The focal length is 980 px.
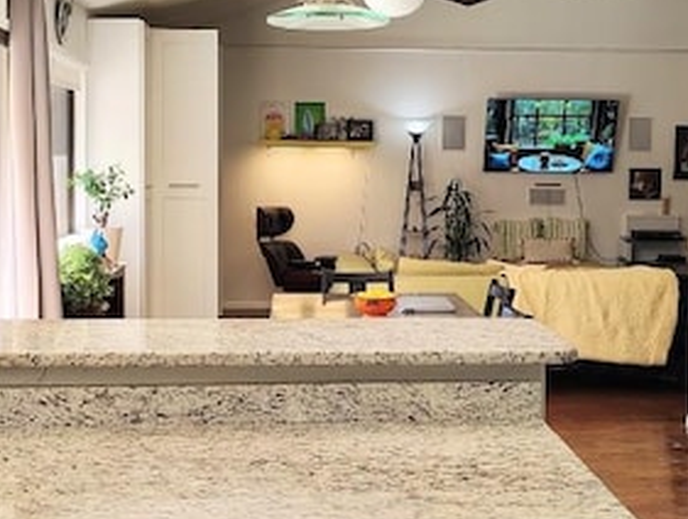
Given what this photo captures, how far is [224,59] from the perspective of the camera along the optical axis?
338 inches

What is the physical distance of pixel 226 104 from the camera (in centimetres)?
866

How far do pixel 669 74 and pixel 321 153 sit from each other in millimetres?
3231

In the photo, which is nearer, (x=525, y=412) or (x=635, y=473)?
(x=525, y=412)

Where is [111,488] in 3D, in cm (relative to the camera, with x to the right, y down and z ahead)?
(-37, 36, 156)

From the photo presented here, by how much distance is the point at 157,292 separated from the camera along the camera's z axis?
7.59 metres

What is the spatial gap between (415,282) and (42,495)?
4.50 metres

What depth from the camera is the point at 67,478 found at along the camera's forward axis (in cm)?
160

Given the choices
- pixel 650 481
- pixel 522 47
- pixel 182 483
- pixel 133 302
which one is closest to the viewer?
pixel 182 483

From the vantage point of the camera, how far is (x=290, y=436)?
1.84m

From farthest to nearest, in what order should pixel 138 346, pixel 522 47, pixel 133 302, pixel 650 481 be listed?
pixel 522 47 → pixel 133 302 → pixel 650 481 → pixel 138 346

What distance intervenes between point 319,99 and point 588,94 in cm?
243

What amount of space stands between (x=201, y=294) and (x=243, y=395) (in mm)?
5856

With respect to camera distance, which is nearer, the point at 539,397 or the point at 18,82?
the point at 539,397

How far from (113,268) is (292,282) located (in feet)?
5.92

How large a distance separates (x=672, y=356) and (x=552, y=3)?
3.72m

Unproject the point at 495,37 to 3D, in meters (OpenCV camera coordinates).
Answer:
(1.34, -1.96, 8.57)

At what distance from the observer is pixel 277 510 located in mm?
1457

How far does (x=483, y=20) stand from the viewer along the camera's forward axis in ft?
28.1

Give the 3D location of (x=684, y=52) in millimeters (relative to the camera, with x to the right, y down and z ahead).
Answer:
(3065, -1867, 8732)

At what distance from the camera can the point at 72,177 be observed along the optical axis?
6633 millimetres

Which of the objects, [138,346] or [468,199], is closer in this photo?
[138,346]

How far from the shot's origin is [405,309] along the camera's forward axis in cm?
389
